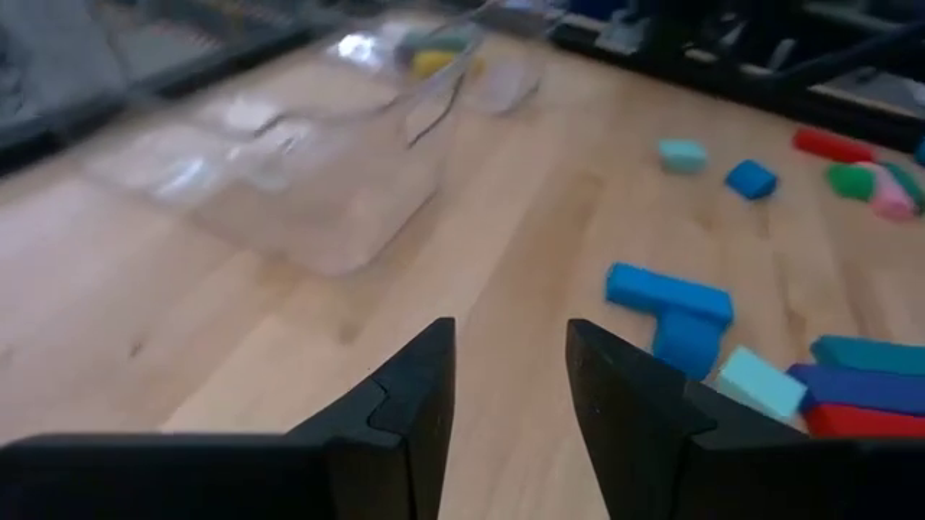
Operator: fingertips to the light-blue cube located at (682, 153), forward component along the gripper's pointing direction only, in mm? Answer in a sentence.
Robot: The approach depth from the fingertips to the light-blue cube located at (682, 153) is about 329 mm.
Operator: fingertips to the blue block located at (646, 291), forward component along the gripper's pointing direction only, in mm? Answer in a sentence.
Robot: The approach depth from the fingertips to the blue block located at (646, 291) is about 164 mm.
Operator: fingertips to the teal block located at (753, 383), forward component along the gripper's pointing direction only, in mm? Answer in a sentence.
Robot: The approach depth from the fingertips to the teal block located at (753, 383) is about 108 mm.
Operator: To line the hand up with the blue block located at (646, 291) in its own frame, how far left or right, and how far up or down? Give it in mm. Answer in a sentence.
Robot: In gripper coordinates, pointing the fingers straight at the blue block located at (646, 291) calls for a shift of 98 mm to the right and 56 mm down.
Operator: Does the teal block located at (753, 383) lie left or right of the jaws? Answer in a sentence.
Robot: From the hand's current position, the teal block located at (753, 383) is to the right.
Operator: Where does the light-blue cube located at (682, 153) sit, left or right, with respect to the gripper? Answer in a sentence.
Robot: With the gripper as reference, the light-blue cube located at (682, 153) sits to the right.
